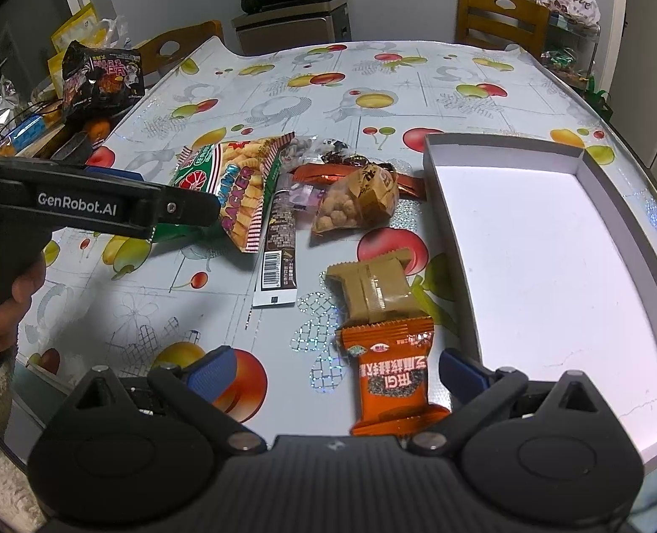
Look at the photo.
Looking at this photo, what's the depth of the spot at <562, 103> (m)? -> 0.36 m
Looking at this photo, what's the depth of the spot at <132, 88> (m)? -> 0.54 m
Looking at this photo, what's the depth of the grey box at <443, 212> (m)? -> 0.22 m
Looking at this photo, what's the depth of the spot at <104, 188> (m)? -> 0.09 m
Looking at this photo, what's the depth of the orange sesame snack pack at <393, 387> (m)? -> 0.17 m
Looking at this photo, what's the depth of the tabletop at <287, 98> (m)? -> 0.45 m
